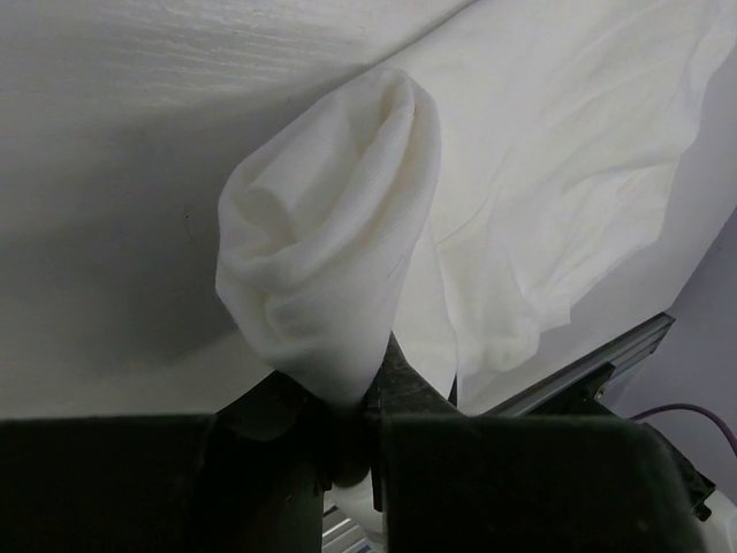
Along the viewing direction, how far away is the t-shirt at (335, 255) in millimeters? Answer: The t-shirt at (335, 255) lies at roughly 100mm from the camera.
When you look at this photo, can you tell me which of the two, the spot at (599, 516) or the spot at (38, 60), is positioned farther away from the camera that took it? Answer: Of the spot at (599, 516) and the spot at (38, 60), the one sitting further away is the spot at (38, 60).
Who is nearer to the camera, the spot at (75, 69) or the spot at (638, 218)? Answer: Checking the spot at (75, 69) against the spot at (638, 218), the one with less depth is the spot at (75, 69).
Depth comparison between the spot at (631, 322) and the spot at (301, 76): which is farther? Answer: Of the spot at (631, 322) and the spot at (301, 76), the one sitting further away is the spot at (631, 322).
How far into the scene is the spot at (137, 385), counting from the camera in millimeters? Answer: The range from the camera to the spot at (137, 385) is 137mm.
